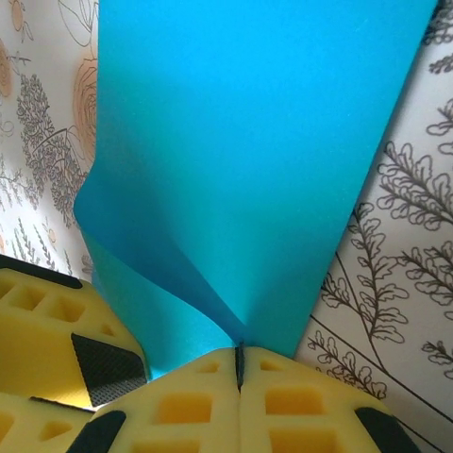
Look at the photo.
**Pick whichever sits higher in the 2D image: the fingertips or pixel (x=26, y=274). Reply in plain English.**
In the 2D image, pixel (x=26, y=274) appears higher than the fingertips.

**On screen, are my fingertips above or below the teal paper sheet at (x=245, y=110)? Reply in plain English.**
The fingertips appear below the teal paper sheet at (x=245, y=110) in the photo.

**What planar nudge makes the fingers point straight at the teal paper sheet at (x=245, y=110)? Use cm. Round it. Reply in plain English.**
0 cm to the right and 6 cm up to line up with the teal paper sheet.

